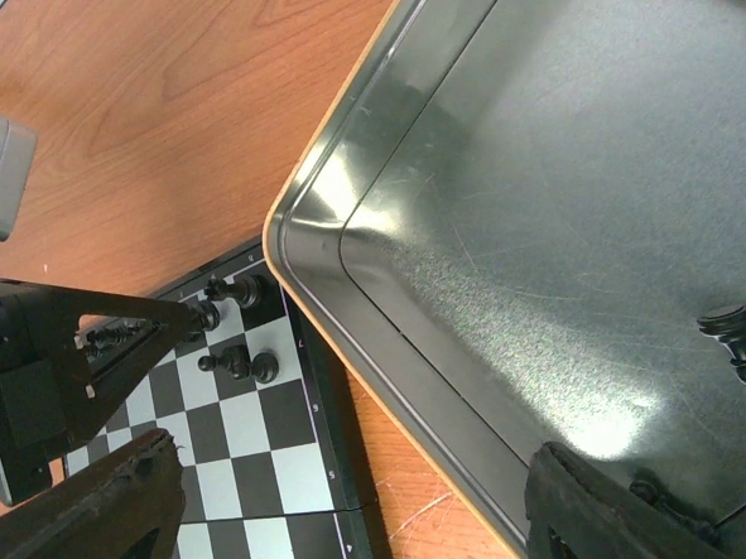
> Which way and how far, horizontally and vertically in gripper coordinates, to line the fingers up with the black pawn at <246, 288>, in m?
left: 0.057 m, down: 0.044 m
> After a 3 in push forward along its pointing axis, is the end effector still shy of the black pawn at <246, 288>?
yes
